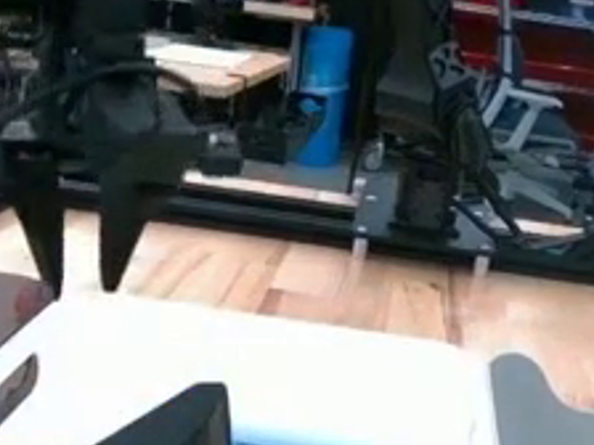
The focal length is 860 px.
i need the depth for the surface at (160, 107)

Roughly 45.3 cm

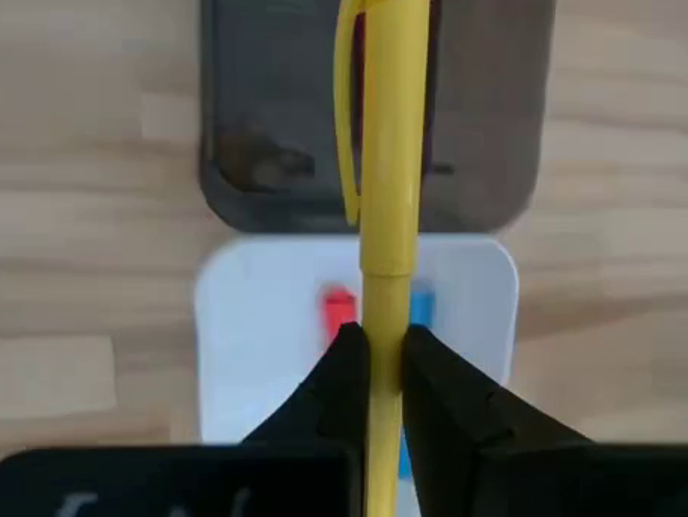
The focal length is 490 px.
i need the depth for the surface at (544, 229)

Roughly 29.6 cm

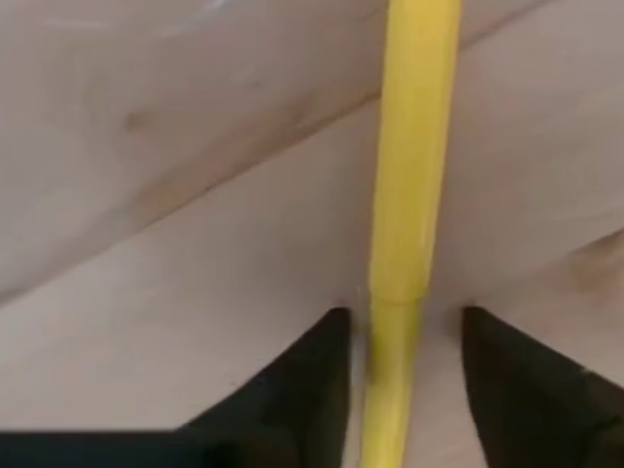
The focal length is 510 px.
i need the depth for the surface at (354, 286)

Roughly 10.2 cm

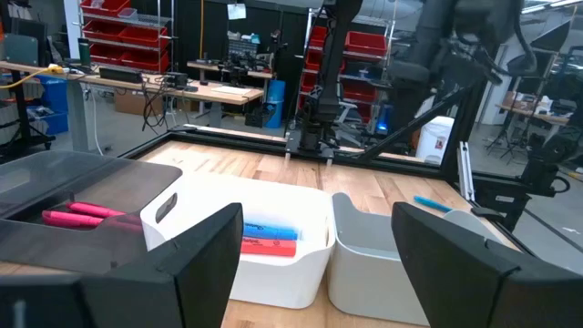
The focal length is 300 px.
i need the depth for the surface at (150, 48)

Roughly 334.3 cm

